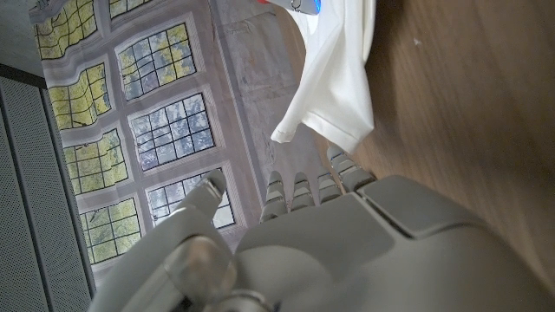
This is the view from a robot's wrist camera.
1. Compute the depth of pixel (146, 209) in camera coordinates. Roughly is fine.
around 62 centimetres
2. Report the depth value at pixel (428, 67). Roughly is fine.
around 11 centimetres
3. Tell me the distance between pixel (146, 209) and pixel (428, 67). Roughly is fine.
around 74 centimetres
4. Tell me how far into the scene pixel (106, 237) sits, measured from the camera. Roughly is fine.
around 66 centimetres
5. camera to pixel (260, 53) distance pls
Roughly is fine.
around 60 centimetres
6. How much distance lies between pixel (264, 55) and pixel (106, 237), point to point? Roughly is fine.
around 77 centimetres
